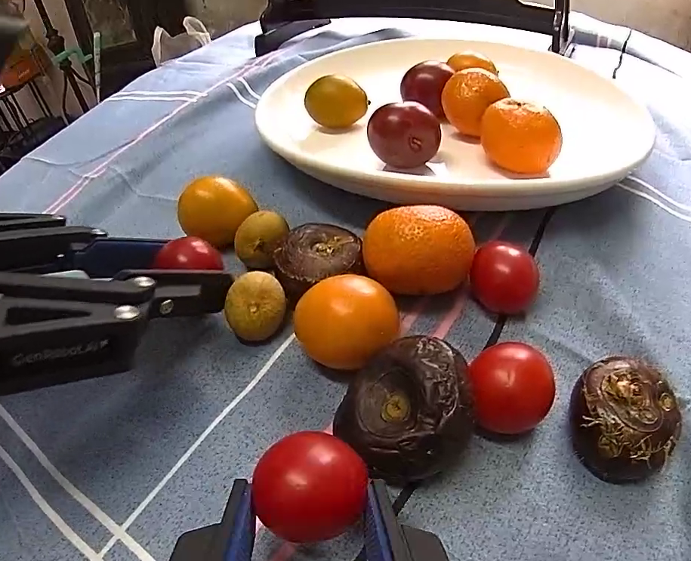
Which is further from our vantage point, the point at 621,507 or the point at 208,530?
the point at 621,507

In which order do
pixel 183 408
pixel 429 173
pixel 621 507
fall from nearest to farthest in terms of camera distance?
1. pixel 621 507
2. pixel 183 408
3. pixel 429 173

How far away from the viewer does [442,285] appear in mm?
175

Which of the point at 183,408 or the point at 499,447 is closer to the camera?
the point at 499,447

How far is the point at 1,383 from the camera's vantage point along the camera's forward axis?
3.75 inches

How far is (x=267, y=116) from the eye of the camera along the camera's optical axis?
28.1 centimetres

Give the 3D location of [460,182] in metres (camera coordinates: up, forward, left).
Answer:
(0.043, 0.191, -0.048)

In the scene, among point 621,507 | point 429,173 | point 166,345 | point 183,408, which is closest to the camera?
point 621,507

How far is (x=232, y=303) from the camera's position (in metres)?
0.183

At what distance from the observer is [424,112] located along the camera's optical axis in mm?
235

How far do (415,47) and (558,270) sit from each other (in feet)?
0.871

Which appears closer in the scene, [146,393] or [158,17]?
[146,393]

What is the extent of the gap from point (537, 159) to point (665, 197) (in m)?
0.094

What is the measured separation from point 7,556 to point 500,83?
0.347 m

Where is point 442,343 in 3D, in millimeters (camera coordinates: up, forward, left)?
(-19, 140, -30)

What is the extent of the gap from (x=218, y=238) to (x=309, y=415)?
10.6 centimetres

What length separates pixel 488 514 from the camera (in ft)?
0.410

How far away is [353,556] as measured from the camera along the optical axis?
120 mm

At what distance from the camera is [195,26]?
115.2 cm

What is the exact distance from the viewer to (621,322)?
0.163m

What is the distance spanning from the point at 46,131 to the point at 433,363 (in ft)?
10.628

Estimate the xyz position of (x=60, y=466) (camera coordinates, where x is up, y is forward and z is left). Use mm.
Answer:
(-70, 151, 115)

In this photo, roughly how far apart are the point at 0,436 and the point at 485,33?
0.590m
